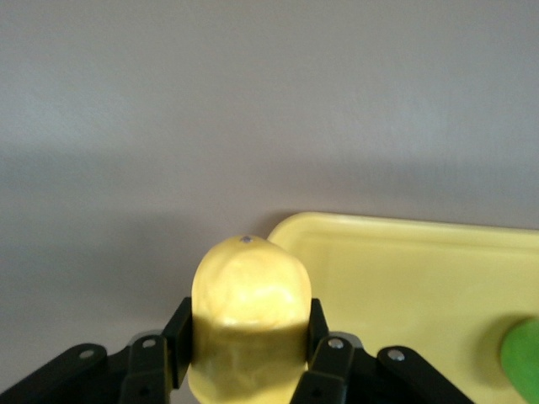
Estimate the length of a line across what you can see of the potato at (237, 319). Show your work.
Real size ≈ 5.0 cm
Edge pixels: (192, 318), (309, 323)
Size in pixels = √((309 − 192)² + (323 − 318)²) = 117 px
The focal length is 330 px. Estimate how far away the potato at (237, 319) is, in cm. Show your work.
Distance = focal length × real size ÷ size in pixels = 330 × 5.0 ÷ 117 = 14.1 cm
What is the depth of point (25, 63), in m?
0.234
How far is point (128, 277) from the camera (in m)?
0.263
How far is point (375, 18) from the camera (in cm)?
24.4
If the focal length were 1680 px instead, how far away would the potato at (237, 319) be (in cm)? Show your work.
Distance = focal length × real size ÷ size in pixels = 1680 × 5.0 ÷ 117 = 71.8 cm
